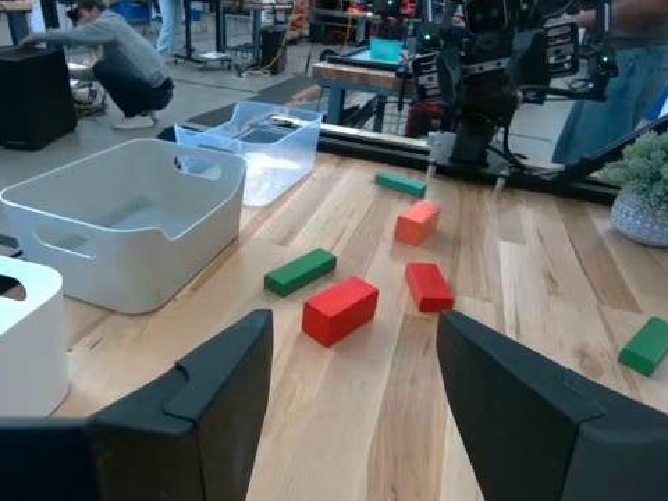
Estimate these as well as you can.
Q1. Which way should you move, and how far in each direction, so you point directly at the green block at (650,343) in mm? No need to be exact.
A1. right: 259 mm; down: 137 mm

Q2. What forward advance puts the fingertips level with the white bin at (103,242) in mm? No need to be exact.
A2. about 207 mm

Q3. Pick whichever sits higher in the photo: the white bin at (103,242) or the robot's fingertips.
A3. the white bin at (103,242)

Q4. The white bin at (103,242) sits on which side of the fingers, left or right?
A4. left

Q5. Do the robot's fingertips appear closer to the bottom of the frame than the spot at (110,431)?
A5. no

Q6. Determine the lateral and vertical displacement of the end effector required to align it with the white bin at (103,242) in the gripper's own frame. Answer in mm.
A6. left: 167 mm; down: 46 mm

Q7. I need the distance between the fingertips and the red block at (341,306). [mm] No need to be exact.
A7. about 240 mm

